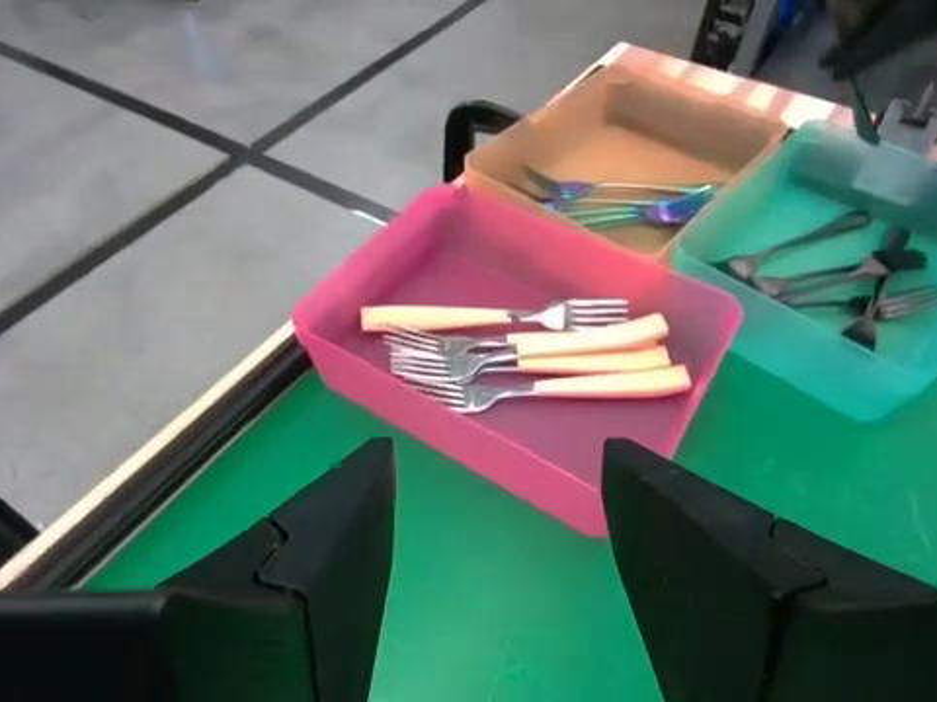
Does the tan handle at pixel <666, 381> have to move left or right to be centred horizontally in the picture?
Left
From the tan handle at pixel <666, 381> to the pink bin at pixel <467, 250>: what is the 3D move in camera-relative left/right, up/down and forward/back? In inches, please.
Left by 5.4 inches, then up by 4.3 inches, then forward by 3.9 inches
